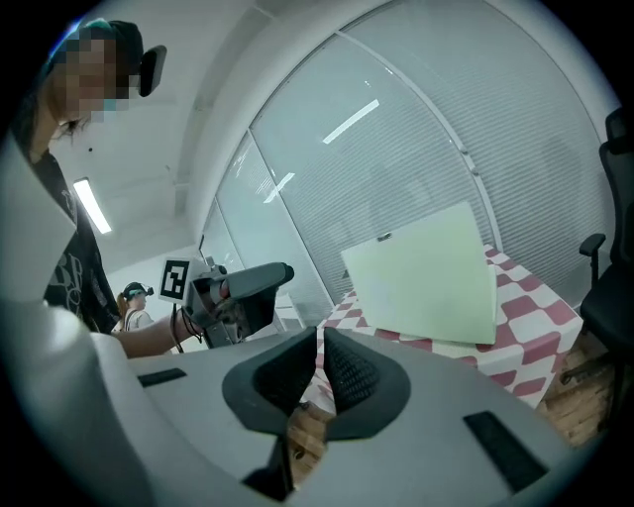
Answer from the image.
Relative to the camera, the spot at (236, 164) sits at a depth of 4.4 ft.
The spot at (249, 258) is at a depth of 5.6 ft.
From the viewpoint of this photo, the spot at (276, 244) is 4.4 ft away.
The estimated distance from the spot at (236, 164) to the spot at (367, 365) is 6.2 ft.
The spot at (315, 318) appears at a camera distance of 4.5 ft.
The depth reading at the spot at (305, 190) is 3.3 ft.
